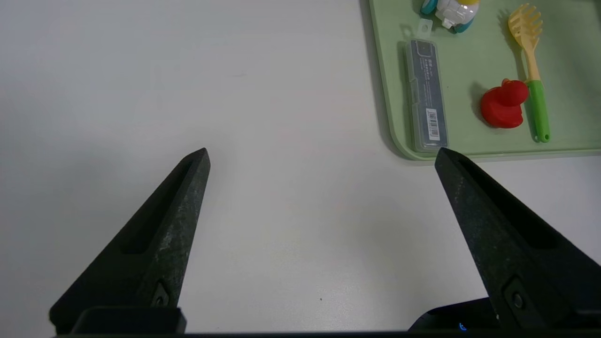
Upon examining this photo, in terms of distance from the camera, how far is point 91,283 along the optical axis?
0.07 meters

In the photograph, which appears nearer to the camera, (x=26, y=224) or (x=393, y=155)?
(x=26, y=224)

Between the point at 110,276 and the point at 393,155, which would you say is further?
the point at 393,155

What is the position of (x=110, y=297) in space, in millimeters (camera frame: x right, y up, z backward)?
(-40, -28, -64)

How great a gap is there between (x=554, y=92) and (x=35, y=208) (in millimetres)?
565

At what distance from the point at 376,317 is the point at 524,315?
0.22 m

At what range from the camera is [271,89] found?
11.52 inches

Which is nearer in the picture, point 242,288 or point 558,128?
point 242,288

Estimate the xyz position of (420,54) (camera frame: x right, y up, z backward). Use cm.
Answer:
(13.3, 12.1, -32.5)

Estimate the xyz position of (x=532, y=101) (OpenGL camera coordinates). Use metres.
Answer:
(0.285, 0.079, -0.363)

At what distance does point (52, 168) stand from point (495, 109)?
1.402 feet

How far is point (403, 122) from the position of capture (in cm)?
31.8

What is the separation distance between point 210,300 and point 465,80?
0.36 metres

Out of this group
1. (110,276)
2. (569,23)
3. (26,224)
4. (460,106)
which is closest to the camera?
(110,276)

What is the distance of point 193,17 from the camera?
28.8cm

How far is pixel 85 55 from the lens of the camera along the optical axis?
0.847 feet

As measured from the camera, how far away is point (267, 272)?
259 mm

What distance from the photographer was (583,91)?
39.6 centimetres

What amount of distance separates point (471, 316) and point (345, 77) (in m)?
0.27

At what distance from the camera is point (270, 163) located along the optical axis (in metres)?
0.28

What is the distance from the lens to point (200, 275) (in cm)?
24.6

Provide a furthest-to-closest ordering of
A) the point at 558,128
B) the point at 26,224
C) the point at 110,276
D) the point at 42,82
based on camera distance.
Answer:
the point at 558,128 → the point at 42,82 → the point at 26,224 → the point at 110,276

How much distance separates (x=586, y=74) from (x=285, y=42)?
41.1 centimetres
